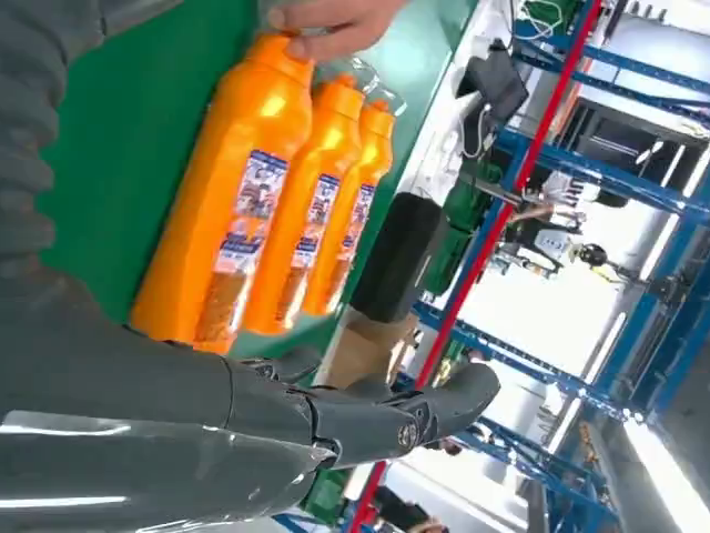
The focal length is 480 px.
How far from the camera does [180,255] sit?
1.242ft

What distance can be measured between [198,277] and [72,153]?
0.126m

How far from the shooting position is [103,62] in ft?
0.954

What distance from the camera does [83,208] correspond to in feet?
1.062

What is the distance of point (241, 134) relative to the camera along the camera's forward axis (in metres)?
0.363

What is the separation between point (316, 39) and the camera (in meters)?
0.368

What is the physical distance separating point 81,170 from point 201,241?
3.80 inches

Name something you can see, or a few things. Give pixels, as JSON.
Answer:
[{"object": "green table", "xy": [148, 122]}]

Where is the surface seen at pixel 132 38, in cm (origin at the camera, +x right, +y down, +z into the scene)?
(-13.6, -14.0, 30.0)

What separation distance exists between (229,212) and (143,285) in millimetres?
93

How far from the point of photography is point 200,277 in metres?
0.388

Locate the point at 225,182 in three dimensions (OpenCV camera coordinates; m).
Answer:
(-0.098, -0.064, 0.372)

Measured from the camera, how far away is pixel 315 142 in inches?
18.35

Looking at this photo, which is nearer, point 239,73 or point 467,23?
point 239,73

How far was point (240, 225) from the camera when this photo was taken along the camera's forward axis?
395mm

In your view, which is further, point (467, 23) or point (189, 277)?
point (467, 23)

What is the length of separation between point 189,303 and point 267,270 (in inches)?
4.65

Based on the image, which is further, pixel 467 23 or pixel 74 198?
pixel 467 23
